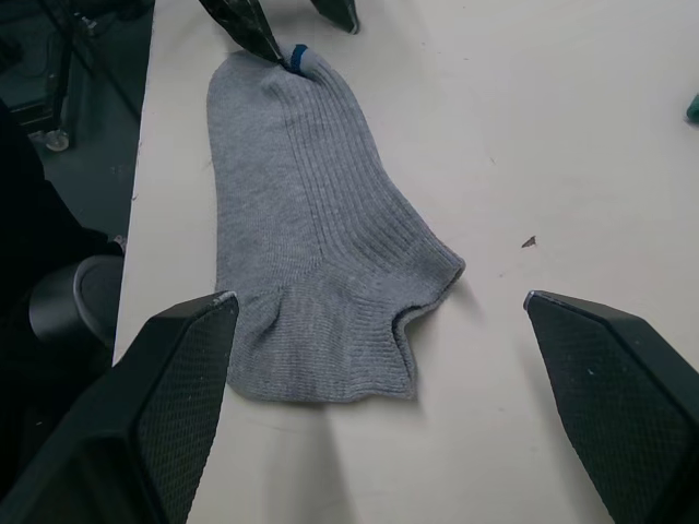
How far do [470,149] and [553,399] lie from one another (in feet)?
0.357

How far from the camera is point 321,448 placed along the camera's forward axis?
0.125m

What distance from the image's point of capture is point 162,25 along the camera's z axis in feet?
0.956

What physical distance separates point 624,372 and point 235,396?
0.109 metres

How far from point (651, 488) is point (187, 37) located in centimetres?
31.7

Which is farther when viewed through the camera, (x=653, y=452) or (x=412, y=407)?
(x=412, y=407)

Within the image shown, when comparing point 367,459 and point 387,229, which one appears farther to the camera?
point 387,229

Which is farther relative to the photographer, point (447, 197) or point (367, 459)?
point (447, 197)

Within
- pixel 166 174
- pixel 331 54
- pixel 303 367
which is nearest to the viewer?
pixel 303 367

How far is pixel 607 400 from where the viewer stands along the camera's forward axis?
0.234 feet

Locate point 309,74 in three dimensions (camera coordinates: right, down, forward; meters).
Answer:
(-0.022, -0.099, 0.228)

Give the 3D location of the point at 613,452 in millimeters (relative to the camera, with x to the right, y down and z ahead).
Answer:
(44, 32, 70)

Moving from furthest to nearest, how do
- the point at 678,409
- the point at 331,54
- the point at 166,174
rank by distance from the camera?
the point at 331,54, the point at 166,174, the point at 678,409

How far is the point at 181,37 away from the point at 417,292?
246 mm

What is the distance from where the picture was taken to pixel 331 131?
201 millimetres

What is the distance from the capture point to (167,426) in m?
0.064

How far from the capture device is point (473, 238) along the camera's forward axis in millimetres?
159

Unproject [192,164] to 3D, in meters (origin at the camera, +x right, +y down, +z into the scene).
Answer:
(-0.075, -0.046, 0.204)

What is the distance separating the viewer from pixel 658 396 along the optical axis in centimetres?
6.1

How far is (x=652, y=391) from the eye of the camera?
0.202 feet

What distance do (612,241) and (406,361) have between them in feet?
0.288

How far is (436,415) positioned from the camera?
12.6 cm

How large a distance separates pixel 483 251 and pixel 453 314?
2.9 centimetres
